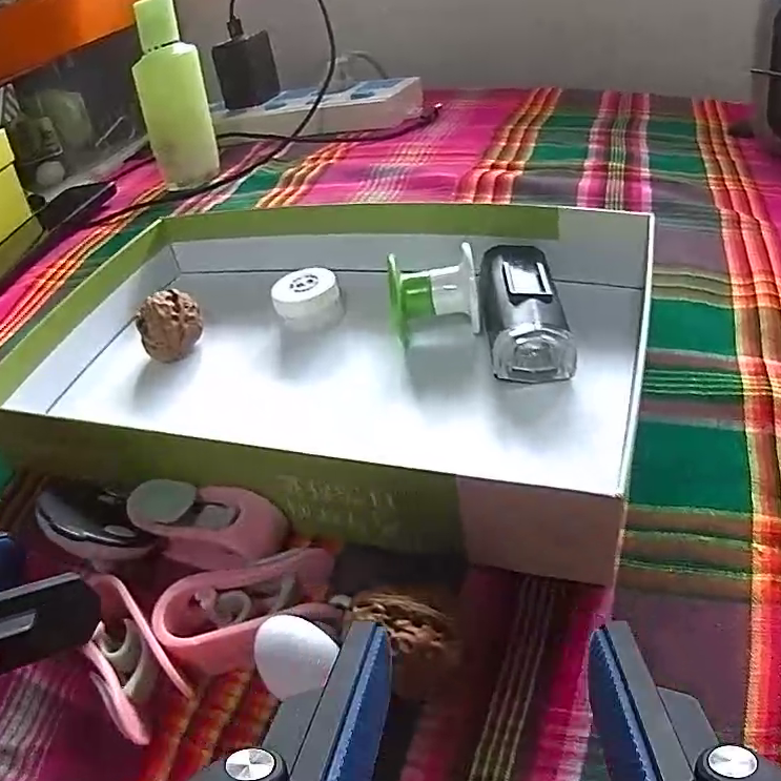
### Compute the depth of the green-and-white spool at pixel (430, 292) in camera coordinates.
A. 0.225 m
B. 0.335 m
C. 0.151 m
A

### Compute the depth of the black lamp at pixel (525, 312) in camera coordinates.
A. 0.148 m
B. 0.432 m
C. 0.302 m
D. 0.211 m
D

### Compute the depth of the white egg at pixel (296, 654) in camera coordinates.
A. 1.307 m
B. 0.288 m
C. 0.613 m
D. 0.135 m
D

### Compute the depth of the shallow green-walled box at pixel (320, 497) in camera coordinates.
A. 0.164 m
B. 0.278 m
A

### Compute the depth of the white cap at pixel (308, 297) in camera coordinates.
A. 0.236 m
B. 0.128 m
A

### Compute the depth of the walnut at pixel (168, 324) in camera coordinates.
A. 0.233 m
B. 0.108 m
A

